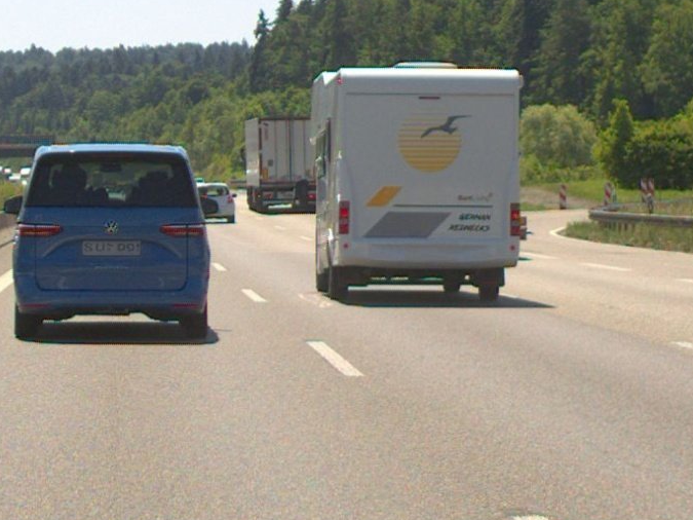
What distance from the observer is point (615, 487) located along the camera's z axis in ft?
55.8

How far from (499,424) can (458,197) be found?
73.2ft

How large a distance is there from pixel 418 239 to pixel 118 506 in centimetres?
2725

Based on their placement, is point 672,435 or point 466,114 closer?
point 672,435

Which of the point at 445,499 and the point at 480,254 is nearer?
the point at 445,499

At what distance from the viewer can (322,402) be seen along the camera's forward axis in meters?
23.0

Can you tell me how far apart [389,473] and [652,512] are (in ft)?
7.02

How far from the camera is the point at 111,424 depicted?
20578 millimetres

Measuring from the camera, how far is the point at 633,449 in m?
19.4

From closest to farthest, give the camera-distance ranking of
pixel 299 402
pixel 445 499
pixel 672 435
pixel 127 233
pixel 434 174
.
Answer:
pixel 445 499
pixel 672 435
pixel 299 402
pixel 127 233
pixel 434 174

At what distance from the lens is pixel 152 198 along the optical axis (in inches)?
1254

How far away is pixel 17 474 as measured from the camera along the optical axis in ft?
56.9

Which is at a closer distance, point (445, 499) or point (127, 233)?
point (445, 499)

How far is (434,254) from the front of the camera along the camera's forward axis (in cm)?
4317

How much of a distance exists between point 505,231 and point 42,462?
2541 cm

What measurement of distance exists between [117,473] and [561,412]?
5563 mm

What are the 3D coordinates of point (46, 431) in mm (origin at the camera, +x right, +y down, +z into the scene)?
(-1723, 976, 20166)

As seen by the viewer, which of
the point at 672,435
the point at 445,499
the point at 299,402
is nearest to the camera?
the point at 445,499

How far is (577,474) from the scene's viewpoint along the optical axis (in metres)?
17.8

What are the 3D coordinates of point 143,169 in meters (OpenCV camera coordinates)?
(-1.84, -0.82, 31.89)

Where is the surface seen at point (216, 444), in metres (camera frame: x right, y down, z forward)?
(-0.72, 1.01, 19.40)

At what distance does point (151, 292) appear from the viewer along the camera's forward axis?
104 feet

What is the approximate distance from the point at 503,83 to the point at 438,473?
2585 centimetres
